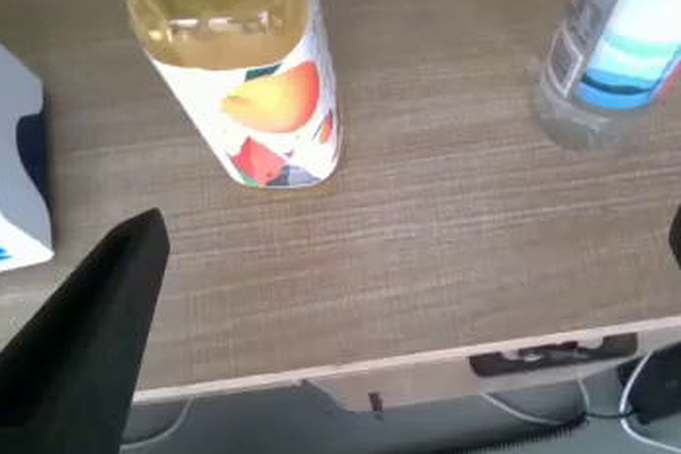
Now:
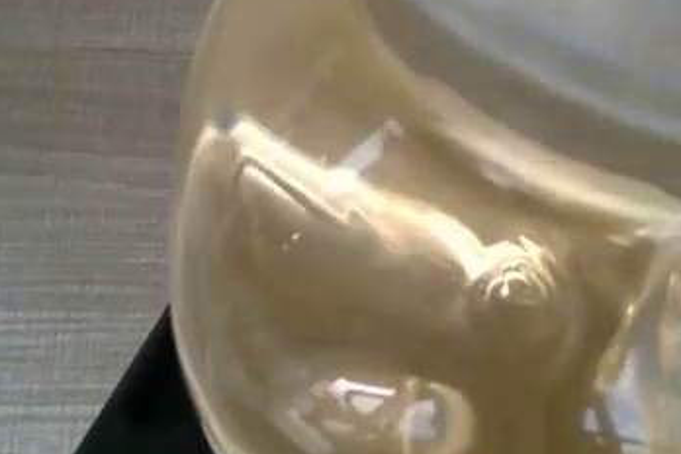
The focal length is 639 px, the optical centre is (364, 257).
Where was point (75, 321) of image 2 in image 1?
[171, 106]
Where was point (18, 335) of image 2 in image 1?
[144, 115]
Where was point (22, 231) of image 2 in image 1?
[138, 66]
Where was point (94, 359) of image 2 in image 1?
[183, 122]
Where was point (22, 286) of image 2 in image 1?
[142, 92]
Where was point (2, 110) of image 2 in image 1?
[116, 6]
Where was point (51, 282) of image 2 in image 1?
[156, 88]
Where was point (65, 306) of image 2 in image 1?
[165, 99]
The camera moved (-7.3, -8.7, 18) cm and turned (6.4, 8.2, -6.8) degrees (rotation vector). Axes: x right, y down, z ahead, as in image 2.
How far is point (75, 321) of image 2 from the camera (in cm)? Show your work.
Match in image 1: (171, 106)
Lens distortion: small
With the camera's turn undone = (171, 106) rotated by (-6.4, -8.2, 6.8) degrees = (88, 146)
Disparity in y = 146 - 321 = -175 px
Pixels from centre = 146 - 257 = -111 px
Depth = (focal length × move down - pixels from centre × move ahead) / disparity = (639 × (-8.7) - (-111) × 18) / (-175) = (-5559.3 - (-1998)) / (-175) = -3561.3 / (-175) = 20.4 cm
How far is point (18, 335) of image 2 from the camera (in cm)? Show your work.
Match in image 1: (144, 115)
Lens distortion: small
With the camera's turn undone = (144, 115) rotated by (-6.4, -8.2, 6.8) degrees = (57, 151)
Disparity in y = 151 - 335 = -184 px
Pixels from centre = 151 - 257 = -106 px
Depth = (focal length × move down - pixels from centre × move ahead) / disparity = (639 × (-8.7) - (-106) × 18) / (-184) = (-5559.3 - (-1908)) / (-184) = -3651.3 / (-184) = 19.8 cm
